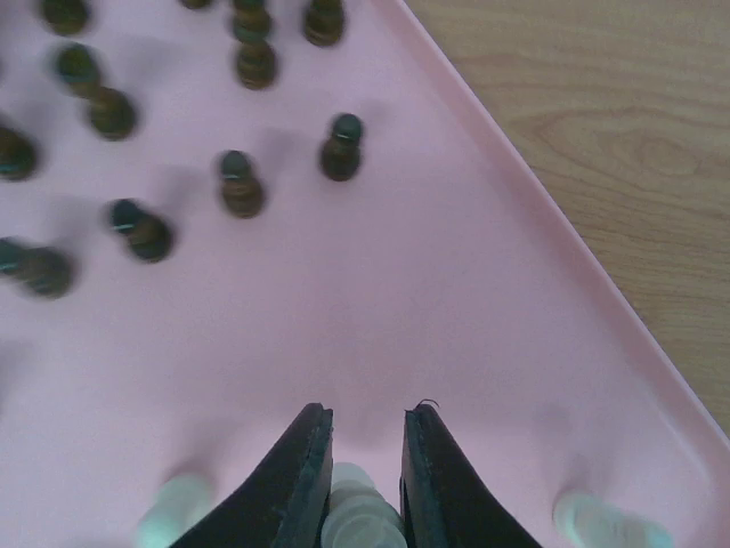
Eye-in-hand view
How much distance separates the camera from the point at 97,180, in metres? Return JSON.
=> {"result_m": 0.148}
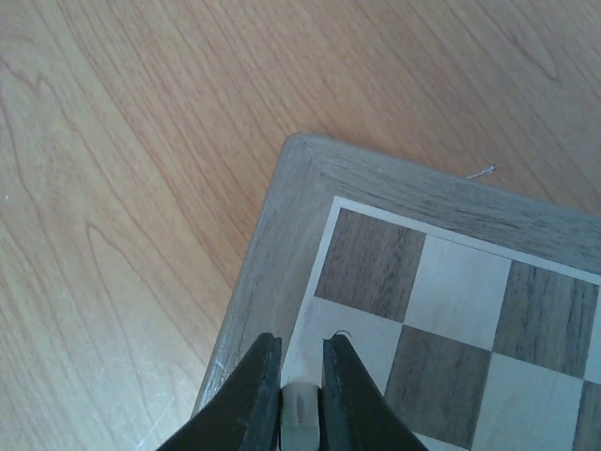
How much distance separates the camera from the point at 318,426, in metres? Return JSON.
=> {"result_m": 0.079}
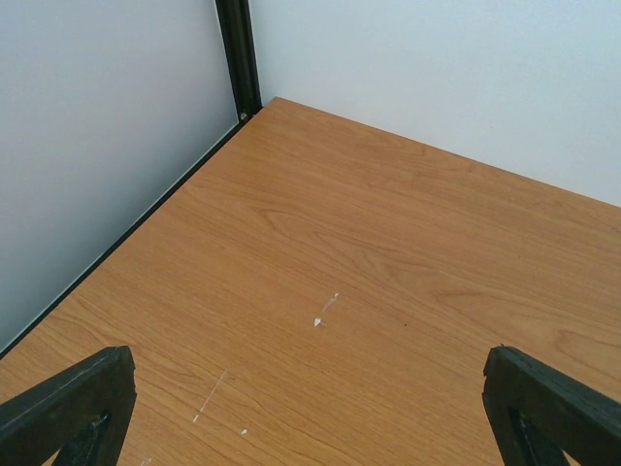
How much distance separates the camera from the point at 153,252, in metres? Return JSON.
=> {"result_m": 0.392}
